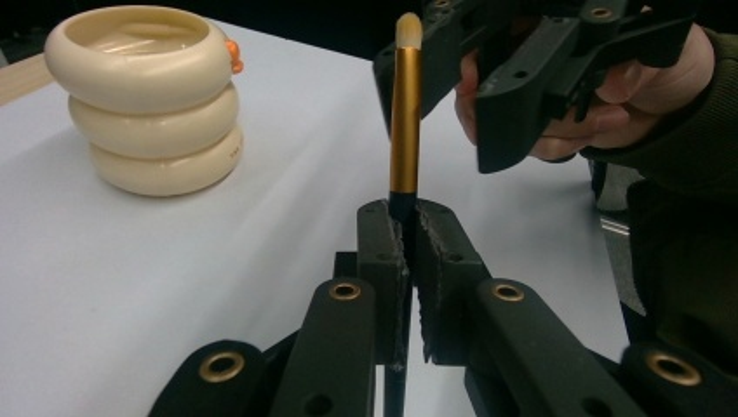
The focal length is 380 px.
Judge whether the slim brush seen at <404, 113> lies more than 2.1 inches away from the camera. yes
Work out how far the spot at pixel <404, 79> is from the camera's viewpoint. 3.4 inches
The spot at pixel <307, 158> vs the spot at pixel <56, 273>, which is nearer the lens? the spot at pixel <56, 273>
From where this photo was taken, how far away is the spot at pixel <267, 247>? 9.8 inches
Can you measure the slim brush seen at <404, 113> to the spot at pixel <148, 132>? 7.9 inches
Camera distance of the spot at pixel <148, 132>? 8.9 inches
Tell me the distance from the viewpoint to the spot at pixel <427, 367>. 8.1 inches
So how far away from us is the spot at pixel <348, 138> in this picture? 13.7 inches
